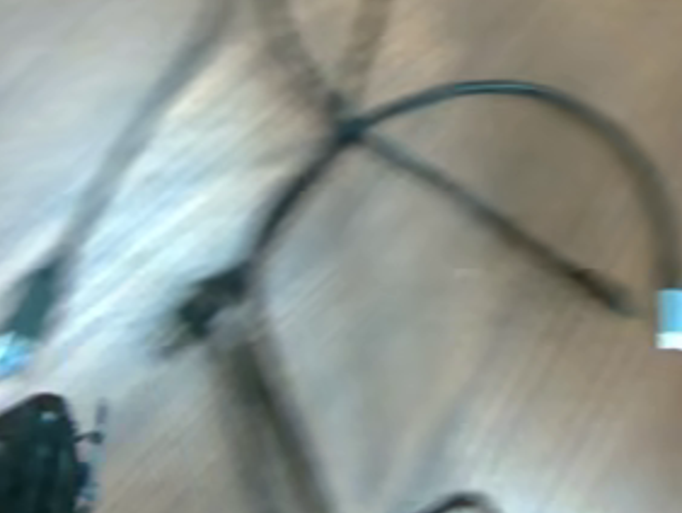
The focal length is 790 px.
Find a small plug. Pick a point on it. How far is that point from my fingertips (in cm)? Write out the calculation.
Where the fingertips would meet: at (449, 442), depth ≈ 9.5 cm
Small plug: at (678, 298), depth ≈ 37.8 cm
Ahead = object depth - fingertip depth = 37.8 - 9.5 = 28.3 cm
Right of the fingertips ≈ 10.7 cm
Down from the fingertips ≈ 3.1 cm
Total distance = √(ahead² + right² + down²) = √(28.3² + 10.7² + 3.1²) = 30.4 cm
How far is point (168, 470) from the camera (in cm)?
29.4
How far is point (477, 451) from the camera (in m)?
0.33
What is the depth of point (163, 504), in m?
0.29
